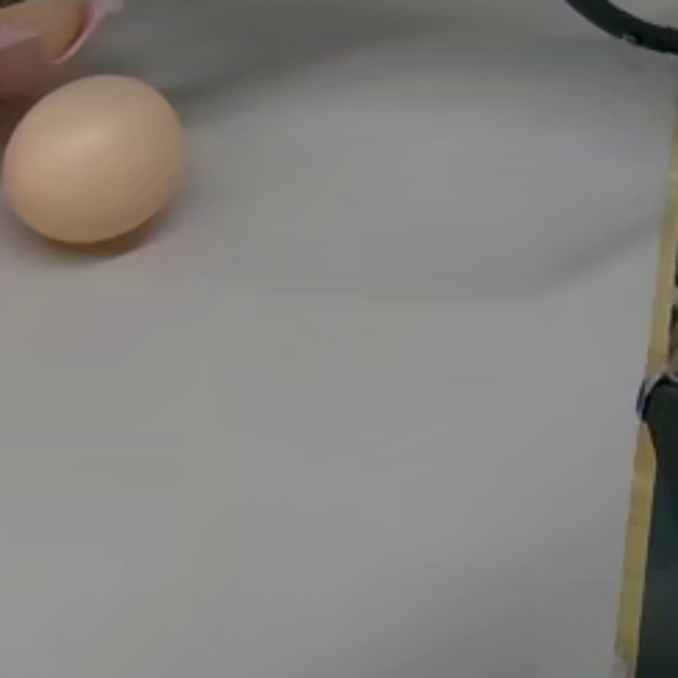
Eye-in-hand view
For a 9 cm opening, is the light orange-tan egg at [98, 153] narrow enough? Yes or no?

yes

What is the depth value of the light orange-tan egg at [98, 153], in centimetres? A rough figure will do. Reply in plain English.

Around 26 cm.

